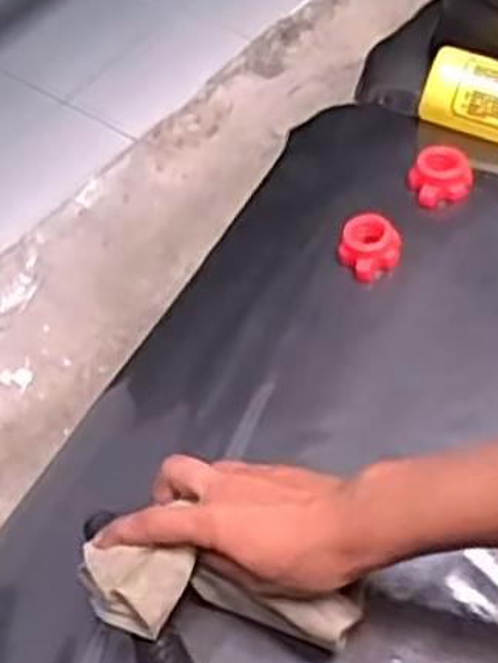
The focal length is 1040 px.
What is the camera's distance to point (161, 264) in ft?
4.863

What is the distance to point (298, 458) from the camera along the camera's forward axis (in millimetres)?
649

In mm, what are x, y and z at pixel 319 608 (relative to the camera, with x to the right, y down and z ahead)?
(34, 135, 537)

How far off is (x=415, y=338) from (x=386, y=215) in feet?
0.332

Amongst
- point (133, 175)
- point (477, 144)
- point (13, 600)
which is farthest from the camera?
point (133, 175)

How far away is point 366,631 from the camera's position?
1.902 ft

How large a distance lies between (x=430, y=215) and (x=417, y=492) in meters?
0.306

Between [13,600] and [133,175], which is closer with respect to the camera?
[13,600]

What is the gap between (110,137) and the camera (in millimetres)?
2041

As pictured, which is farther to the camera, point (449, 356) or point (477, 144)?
point (477, 144)

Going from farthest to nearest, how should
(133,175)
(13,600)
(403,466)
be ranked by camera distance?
(133,175)
(13,600)
(403,466)

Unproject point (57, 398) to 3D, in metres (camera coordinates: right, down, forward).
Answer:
(-0.249, 0.086, 1.348)

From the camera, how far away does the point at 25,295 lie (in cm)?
145.0

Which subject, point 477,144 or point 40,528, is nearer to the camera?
point 40,528

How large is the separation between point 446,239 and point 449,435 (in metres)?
0.158

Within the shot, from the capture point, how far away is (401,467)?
0.496 meters

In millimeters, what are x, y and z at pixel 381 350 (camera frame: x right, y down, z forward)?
(83, 11, 674)

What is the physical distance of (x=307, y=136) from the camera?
836 millimetres

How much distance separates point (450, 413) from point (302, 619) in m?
0.171

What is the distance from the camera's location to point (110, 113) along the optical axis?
246.8 cm

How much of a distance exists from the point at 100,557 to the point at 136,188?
1.062m

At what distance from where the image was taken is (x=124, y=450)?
0.674m

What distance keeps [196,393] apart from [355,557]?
0.221m
